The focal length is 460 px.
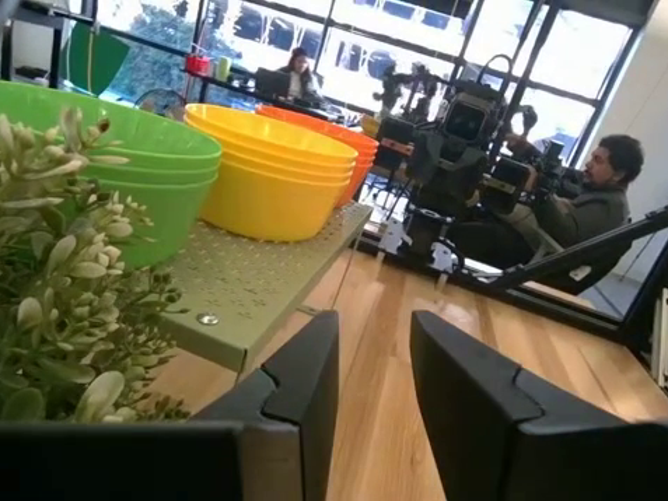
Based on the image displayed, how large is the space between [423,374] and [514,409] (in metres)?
0.034

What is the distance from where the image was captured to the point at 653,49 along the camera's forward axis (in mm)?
3456

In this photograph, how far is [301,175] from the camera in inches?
10.81

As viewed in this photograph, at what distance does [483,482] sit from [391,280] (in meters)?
0.624

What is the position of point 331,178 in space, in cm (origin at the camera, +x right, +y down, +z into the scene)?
(-0.2, -4.6, 29.3)

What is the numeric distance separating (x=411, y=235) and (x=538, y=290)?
0.253 meters

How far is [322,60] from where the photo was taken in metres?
3.849

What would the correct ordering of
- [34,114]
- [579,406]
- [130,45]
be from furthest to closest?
[130,45] > [34,114] > [579,406]

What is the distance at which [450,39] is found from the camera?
3600 millimetres

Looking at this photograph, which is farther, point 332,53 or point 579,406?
point 332,53

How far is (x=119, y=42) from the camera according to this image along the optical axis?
172.57 inches

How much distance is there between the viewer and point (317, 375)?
0.234 feet

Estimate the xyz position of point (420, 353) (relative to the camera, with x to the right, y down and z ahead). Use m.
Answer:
(0.019, 0.022, 0.097)

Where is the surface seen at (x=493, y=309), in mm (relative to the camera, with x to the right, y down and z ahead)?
(247, 92, 698)

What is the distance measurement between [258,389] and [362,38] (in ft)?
13.381

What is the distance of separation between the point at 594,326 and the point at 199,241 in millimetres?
685

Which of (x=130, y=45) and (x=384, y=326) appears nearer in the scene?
(x=384, y=326)

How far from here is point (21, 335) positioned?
100 millimetres

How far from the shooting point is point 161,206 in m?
0.203

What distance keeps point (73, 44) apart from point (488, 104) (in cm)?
512.0

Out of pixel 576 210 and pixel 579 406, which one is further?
pixel 576 210

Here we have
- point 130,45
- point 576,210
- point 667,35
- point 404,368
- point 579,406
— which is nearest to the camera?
point 579,406

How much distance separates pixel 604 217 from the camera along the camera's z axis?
1.911m
